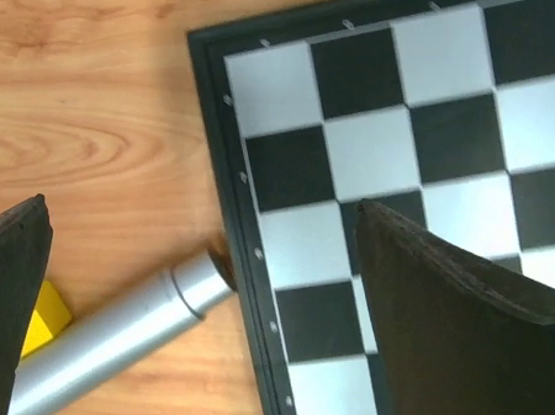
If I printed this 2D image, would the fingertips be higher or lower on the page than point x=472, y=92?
Lower.
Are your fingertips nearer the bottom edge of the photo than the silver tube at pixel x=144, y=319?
No.
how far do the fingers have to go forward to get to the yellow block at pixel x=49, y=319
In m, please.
0.019 m.
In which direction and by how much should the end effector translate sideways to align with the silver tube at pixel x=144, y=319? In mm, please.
Left: 27 mm.
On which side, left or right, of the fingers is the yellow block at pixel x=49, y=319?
Left.
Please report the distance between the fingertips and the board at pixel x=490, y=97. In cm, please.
14.5 cm.
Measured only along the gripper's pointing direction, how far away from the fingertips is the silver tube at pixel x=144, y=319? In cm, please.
1.3 cm.
